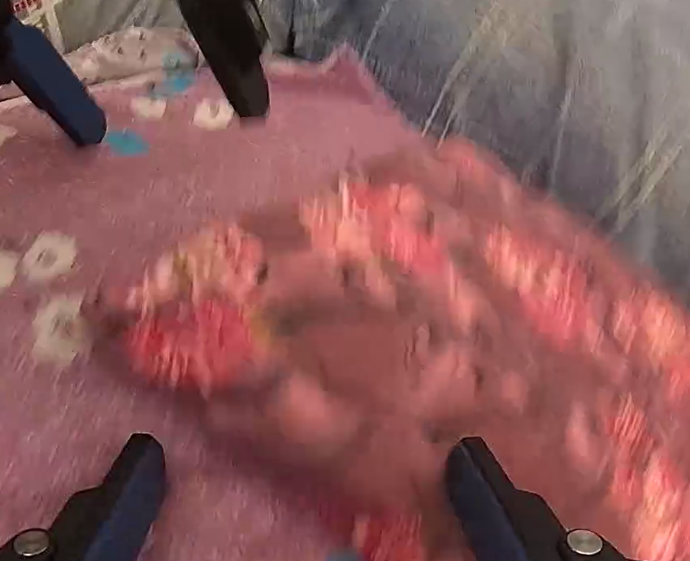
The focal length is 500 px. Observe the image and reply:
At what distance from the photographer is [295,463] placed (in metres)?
0.12

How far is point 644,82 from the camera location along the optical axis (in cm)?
32.7

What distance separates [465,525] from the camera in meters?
0.10

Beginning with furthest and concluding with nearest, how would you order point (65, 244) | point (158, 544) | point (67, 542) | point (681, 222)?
point (681, 222), point (65, 244), point (158, 544), point (67, 542)

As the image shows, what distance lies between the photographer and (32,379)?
0.361 feet

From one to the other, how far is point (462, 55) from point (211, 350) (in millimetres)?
346

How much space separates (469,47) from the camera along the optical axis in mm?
371

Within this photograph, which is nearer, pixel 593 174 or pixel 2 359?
pixel 2 359

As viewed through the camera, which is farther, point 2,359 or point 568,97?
point 568,97

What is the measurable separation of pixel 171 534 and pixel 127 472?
22 millimetres

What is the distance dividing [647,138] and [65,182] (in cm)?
39.7

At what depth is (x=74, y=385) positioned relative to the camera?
11.4cm

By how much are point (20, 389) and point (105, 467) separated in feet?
0.10

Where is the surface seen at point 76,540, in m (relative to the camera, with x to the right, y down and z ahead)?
(-0.044, 0.043, 0.066)

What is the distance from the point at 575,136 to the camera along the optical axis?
0.36 m

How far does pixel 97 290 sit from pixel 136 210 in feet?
0.14

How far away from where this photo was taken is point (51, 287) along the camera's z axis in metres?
0.13

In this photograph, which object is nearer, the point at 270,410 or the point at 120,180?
the point at 270,410

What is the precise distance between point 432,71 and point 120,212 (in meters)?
0.31

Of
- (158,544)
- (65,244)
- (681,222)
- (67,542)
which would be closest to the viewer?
(67,542)

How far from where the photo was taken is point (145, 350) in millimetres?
127

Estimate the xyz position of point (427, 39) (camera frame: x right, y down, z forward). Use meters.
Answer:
(0.071, -0.200, 0.379)

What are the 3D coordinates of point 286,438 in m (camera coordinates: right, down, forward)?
(-0.014, 0.039, 0.118)
